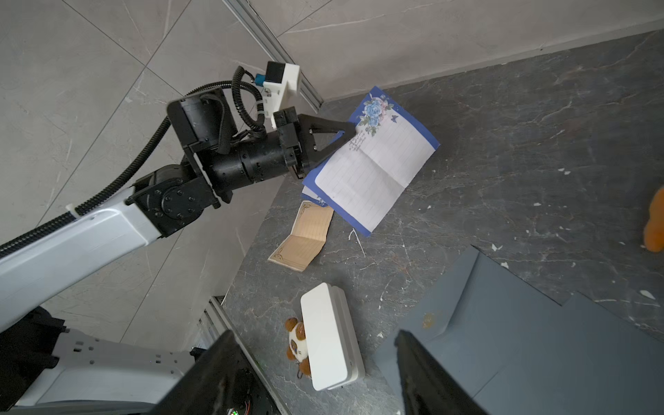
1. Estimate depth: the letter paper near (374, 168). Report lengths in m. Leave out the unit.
0.317
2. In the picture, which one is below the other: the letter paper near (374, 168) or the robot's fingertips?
the robot's fingertips
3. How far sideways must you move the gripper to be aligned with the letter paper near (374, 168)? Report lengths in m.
0.072 to the right
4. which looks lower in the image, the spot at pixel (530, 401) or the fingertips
the spot at pixel (530, 401)
